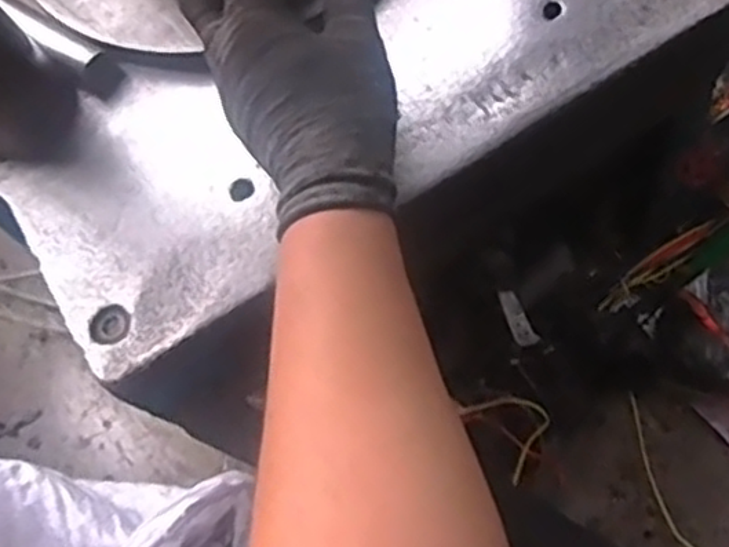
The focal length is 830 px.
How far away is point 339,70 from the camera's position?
0.413 meters

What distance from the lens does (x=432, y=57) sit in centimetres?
51.8

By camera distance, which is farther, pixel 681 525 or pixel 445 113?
pixel 681 525

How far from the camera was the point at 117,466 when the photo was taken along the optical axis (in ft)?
3.021

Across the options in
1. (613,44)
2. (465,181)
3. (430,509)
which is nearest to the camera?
(430,509)

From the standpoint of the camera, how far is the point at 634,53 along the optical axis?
495 mm

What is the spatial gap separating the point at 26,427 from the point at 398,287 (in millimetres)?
680

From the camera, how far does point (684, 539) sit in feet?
2.579

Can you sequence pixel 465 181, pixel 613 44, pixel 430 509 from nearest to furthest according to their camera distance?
pixel 430 509 → pixel 613 44 → pixel 465 181

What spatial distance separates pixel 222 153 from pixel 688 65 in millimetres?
380

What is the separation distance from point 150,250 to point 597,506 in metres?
0.531

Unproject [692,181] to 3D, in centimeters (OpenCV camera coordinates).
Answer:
(28.8, -8.1, 68.7)

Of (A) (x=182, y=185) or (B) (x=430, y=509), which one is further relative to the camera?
(A) (x=182, y=185)

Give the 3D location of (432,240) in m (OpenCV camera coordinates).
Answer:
(0.066, -0.032, 0.781)

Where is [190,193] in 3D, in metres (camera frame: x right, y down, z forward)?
(-0.098, -0.048, 0.513)

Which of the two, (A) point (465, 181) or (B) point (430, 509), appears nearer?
(B) point (430, 509)

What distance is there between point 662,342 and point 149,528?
56.2 centimetres

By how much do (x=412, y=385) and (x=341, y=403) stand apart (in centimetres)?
3.2

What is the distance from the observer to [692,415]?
2.694ft

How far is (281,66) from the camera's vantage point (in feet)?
1.358

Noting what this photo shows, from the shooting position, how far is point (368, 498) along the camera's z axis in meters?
0.326

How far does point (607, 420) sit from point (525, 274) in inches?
7.01

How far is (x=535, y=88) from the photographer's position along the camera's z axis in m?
0.499
